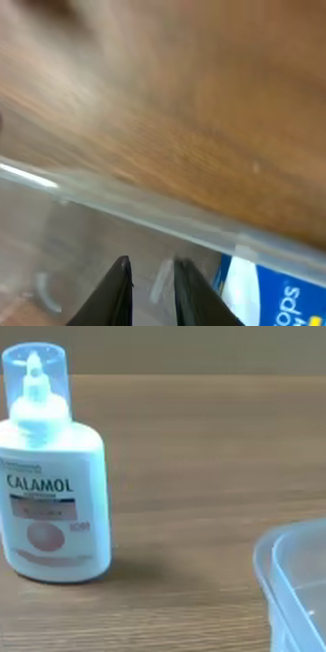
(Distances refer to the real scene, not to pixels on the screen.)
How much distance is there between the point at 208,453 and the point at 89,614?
19.2 centimetres

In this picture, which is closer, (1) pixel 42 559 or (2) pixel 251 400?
(1) pixel 42 559

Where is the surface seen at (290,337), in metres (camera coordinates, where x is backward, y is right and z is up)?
(-0.600, 0.135, 0.161)

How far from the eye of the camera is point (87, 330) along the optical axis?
60.0 centimetres

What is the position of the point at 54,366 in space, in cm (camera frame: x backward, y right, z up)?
(-30.3, -5.2, 6.2)

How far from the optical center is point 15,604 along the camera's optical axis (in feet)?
1.16

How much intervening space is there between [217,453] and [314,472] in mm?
83

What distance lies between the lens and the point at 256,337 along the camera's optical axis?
601 millimetres

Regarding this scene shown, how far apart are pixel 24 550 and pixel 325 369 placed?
40.3 centimetres

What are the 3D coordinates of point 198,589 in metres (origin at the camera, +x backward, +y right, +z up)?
(-0.357, 0.023, -0.060)

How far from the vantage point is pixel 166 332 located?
0.60 meters

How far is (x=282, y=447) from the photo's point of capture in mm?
494

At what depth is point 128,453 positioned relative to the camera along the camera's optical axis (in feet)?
1.61

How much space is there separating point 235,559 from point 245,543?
18mm

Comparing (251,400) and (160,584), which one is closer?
(160,584)

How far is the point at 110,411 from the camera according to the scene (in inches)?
21.87

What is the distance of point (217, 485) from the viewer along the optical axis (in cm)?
44.9

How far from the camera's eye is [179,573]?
14.56 inches

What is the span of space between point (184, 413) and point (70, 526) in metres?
0.24

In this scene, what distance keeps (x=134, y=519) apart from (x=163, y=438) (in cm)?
11.6
